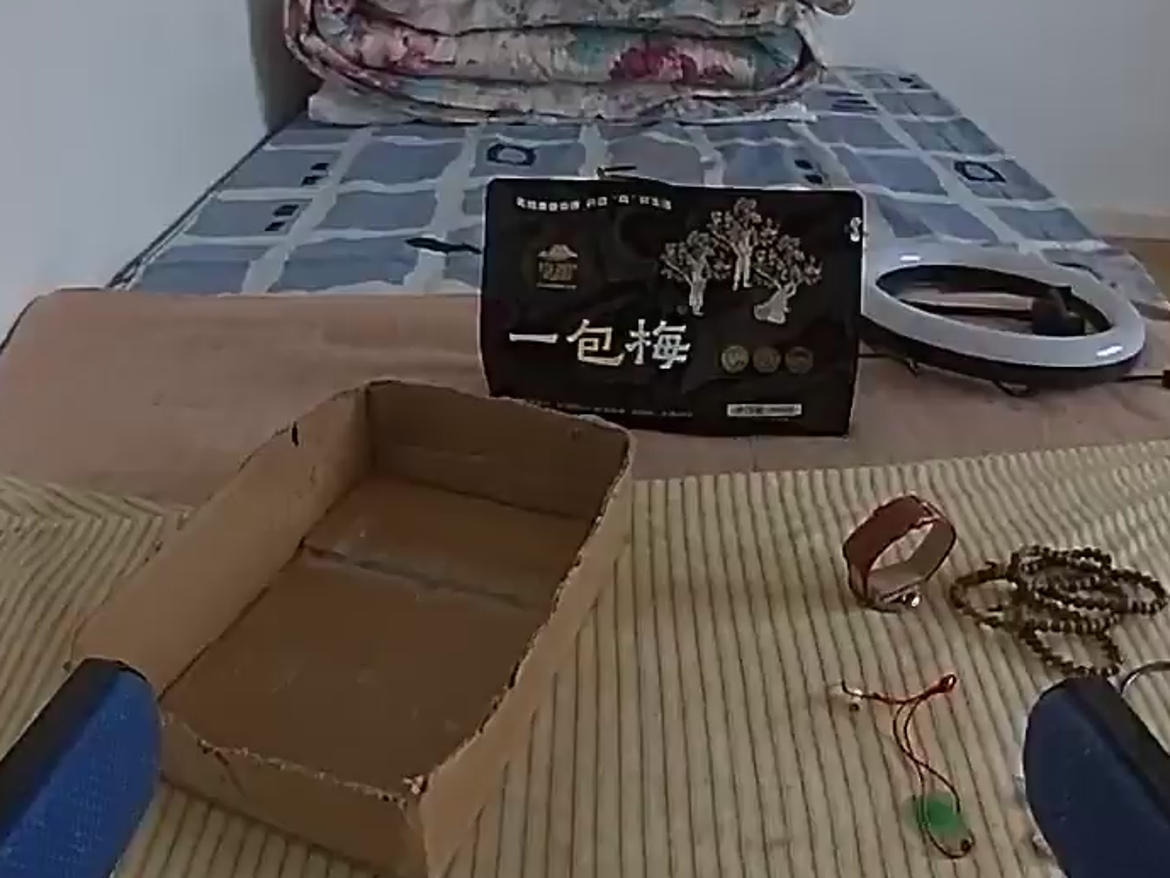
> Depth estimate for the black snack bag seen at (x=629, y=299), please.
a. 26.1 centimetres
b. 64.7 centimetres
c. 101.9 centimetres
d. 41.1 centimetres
b.
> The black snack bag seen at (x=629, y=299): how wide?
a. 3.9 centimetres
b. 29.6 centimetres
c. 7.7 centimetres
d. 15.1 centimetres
d.
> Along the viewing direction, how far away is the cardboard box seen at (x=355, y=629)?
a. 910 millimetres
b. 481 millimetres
b.
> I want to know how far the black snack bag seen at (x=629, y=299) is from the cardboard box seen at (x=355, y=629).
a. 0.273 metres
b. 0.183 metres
a.
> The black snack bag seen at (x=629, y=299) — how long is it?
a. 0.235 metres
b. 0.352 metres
a.
